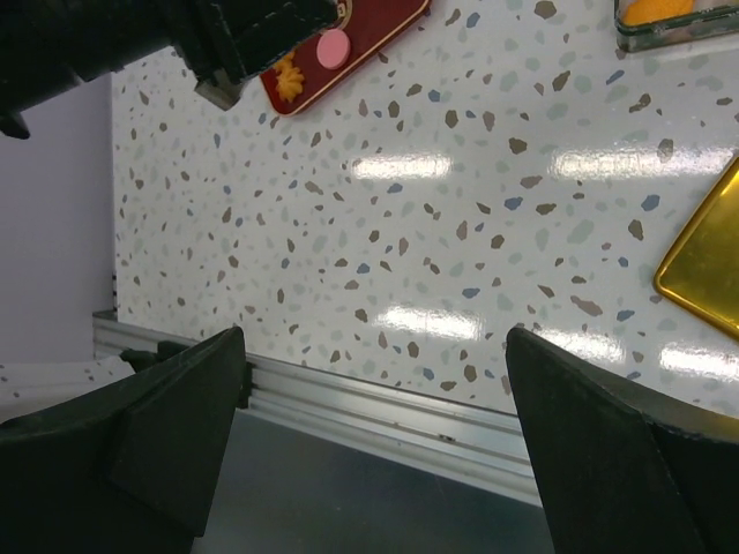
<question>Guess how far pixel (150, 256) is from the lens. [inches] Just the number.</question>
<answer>29.3</answer>
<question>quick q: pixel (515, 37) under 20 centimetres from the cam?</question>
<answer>Nope.</answer>
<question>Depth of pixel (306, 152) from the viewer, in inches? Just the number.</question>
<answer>22.7</answer>
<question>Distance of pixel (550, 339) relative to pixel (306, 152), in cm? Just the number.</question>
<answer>36.5</answer>
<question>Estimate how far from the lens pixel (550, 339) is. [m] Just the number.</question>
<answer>0.453</answer>
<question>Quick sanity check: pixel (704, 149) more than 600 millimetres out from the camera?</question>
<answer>Nope.</answer>
